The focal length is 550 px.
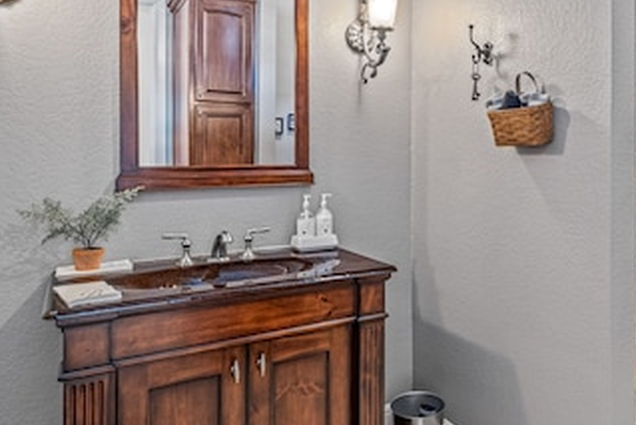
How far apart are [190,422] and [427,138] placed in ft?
4.90

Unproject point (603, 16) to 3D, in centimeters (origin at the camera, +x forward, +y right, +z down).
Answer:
(155, 88, -61)

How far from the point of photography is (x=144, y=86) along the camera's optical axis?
2.18 meters

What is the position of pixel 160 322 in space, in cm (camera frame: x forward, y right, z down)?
(171, -42, 30)

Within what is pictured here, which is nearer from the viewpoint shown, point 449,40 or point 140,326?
point 140,326

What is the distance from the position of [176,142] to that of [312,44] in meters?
0.69

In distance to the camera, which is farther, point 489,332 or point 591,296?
point 489,332

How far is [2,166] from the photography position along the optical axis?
2056 mm

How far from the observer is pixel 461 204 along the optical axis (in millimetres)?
2320

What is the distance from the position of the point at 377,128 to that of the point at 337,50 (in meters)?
0.39

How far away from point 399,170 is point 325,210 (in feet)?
1.48

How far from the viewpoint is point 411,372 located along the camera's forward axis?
2.72 meters

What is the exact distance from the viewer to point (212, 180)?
2.28m

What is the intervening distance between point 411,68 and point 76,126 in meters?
1.39

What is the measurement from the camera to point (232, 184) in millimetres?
2311

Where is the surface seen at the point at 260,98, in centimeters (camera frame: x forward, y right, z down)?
(233, -21, -46)

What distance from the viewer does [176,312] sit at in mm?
1726

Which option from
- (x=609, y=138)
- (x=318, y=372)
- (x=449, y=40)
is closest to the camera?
(x=609, y=138)

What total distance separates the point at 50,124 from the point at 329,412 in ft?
4.43

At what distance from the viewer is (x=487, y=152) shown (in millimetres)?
2141

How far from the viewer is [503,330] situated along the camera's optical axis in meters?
2.09

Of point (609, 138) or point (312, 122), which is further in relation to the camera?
point (312, 122)

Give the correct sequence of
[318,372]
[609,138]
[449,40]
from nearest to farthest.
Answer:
1. [609,138]
2. [318,372]
3. [449,40]
